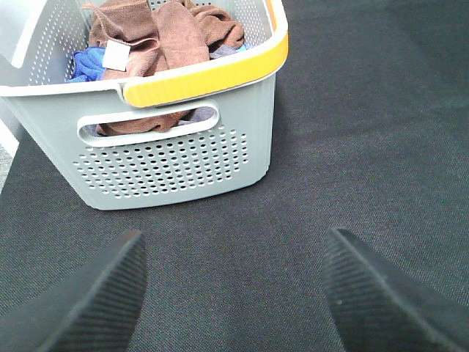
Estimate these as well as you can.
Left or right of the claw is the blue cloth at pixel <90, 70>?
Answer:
left
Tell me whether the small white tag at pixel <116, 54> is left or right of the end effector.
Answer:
left
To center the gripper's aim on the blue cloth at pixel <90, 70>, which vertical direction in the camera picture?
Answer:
up
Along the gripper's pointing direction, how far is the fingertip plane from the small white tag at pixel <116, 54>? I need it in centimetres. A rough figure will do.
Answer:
35 cm
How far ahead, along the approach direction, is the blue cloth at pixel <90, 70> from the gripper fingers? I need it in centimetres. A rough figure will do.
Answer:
39 cm
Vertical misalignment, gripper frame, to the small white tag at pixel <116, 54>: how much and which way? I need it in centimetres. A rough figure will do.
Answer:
up 4 cm
